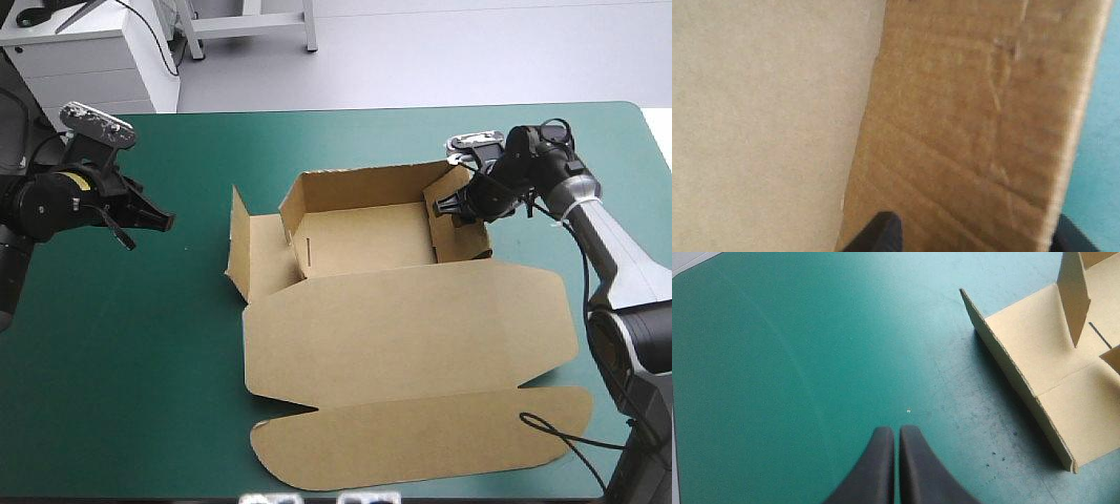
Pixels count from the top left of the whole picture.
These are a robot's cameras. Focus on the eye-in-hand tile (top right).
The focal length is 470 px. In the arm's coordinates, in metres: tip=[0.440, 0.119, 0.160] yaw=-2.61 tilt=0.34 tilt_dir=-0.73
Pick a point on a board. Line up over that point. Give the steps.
Board: at (975, 78)
Going straight down, the gripper lands at: (970, 247)
Offset right in the picture ≈ 0.000 m
Offset up in the picture ≈ 0.044 m
Picture right, in the arm's axes = (cos(yaw), sin(yaw)) = (cos(-2.61), sin(-2.61)) = (-0.862, -0.507)
Picture up, in the arm's axes = (-sin(yaw), cos(yaw)) = (0.507, -0.862)
Move = offset right × picture right + offset up × picture up = 0.000 × (-0.862, -0.507) + 0.044 × (0.507, -0.862) = (0.022, -0.038) m
New position = tip + move = (0.440, 0.119) + (0.022, -0.038) = (0.462, 0.081) m
Length of the move = √(0.022² + (-0.038)²) = 0.044 m
Lined up before the move (within 0.02 m)? 0.044 ≥ 0.02, so no
